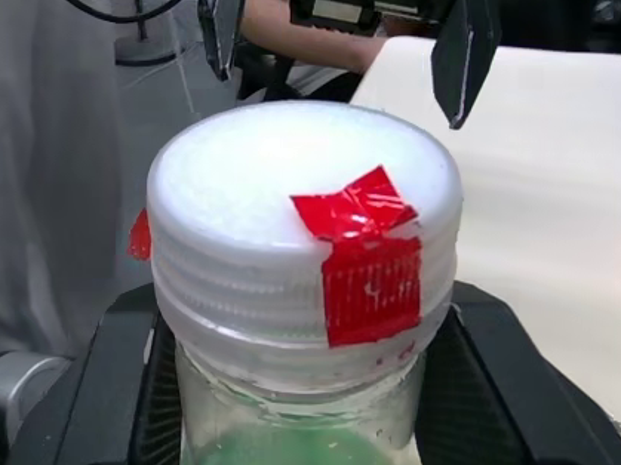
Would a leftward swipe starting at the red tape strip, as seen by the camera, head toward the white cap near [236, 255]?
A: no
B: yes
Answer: B
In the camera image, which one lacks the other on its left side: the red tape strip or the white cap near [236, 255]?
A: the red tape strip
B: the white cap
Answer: B
